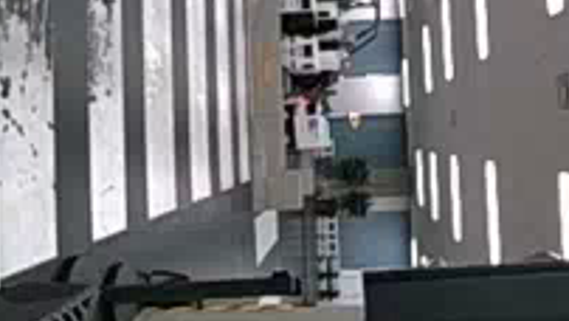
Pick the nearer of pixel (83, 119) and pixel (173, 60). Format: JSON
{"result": "pixel (83, 119)"}
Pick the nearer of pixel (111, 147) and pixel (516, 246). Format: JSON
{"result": "pixel (111, 147)"}
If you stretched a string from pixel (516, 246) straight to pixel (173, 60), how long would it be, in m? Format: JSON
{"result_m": 3.7}
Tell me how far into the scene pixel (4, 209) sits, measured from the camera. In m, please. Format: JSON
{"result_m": 2.1}
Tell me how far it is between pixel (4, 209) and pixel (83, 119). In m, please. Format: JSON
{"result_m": 0.7}
